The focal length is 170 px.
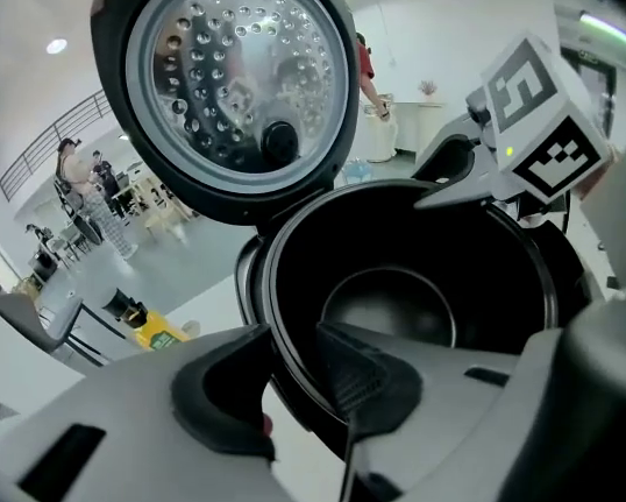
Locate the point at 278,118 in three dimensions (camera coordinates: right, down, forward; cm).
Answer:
(-3.2, -13.5, 14.8)

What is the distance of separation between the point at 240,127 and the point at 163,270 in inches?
68.26

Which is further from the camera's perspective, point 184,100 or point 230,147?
point 230,147

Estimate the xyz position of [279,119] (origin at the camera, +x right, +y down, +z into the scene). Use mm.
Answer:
(-31, -134, 150)

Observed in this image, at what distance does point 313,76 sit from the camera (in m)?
0.14

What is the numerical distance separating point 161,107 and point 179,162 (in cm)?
4.4

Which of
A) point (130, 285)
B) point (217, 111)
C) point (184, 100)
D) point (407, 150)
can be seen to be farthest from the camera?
point (407, 150)

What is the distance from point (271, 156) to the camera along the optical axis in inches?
6.47

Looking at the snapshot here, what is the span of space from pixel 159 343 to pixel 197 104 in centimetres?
29.9

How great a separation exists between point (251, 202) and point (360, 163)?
0.30m

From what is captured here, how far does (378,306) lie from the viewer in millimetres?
195

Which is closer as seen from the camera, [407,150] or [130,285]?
[130,285]

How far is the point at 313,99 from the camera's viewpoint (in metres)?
0.16

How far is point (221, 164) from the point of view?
5.27 inches

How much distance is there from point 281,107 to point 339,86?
0.09m

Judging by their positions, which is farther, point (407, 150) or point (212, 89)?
point (407, 150)

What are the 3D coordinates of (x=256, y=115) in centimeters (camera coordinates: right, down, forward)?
(-5.0, -12.7, 13.2)

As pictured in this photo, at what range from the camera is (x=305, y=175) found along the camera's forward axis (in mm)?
202

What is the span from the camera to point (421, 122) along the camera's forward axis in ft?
4.85

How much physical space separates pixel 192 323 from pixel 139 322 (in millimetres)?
177

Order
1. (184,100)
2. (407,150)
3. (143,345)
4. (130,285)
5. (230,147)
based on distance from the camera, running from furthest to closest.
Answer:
1. (407,150)
2. (130,285)
3. (143,345)
4. (230,147)
5. (184,100)

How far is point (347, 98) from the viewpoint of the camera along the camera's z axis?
0.592ft

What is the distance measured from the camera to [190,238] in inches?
61.74
